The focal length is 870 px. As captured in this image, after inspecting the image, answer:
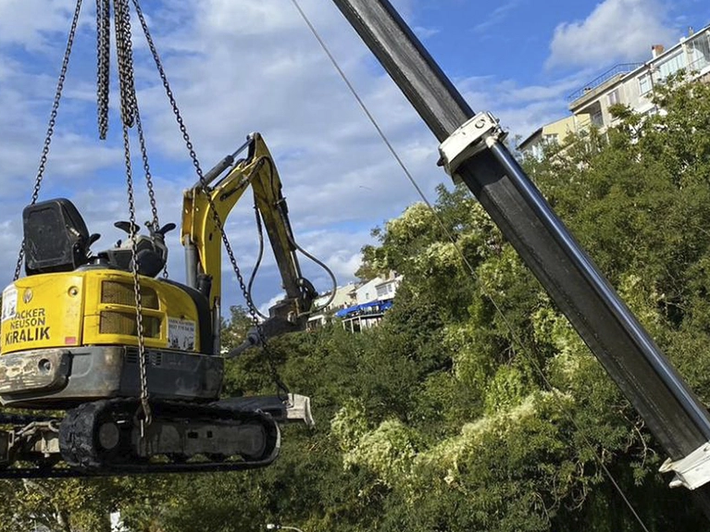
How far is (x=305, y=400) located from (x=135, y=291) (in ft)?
7.80

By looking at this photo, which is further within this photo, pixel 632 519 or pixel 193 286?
pixel 632 519

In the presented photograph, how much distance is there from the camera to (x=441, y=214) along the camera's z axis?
21.5 m

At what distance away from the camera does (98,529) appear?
18793 mm

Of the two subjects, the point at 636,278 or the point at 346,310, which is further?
the point at 346,310

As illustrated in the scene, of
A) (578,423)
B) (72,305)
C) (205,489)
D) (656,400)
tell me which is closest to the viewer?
(656,400)

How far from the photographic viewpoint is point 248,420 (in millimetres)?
7828

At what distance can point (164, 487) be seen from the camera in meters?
19.8

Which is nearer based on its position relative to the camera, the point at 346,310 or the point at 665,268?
the point at 665,268

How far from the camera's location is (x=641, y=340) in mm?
3988

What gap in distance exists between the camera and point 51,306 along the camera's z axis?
6.50 m

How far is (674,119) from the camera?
2648 centimetres

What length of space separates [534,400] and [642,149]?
33.6 ft

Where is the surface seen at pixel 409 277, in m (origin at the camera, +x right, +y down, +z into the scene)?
(1.26, 0.26, 20.15)

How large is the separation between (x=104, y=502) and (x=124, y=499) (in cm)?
45

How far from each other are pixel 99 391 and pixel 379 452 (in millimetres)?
13058

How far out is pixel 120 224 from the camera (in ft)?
24.7

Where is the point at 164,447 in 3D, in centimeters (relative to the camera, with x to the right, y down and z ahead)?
(-149, 142, 686)

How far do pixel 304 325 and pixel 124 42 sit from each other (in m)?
3.85

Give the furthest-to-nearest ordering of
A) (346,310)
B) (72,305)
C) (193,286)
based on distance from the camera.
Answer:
(346,310) → (193,286) → (72,305)

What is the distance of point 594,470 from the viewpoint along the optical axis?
18.3 metres

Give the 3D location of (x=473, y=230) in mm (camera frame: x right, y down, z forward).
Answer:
(2746, -815, 20155)

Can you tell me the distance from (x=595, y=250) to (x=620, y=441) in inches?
164
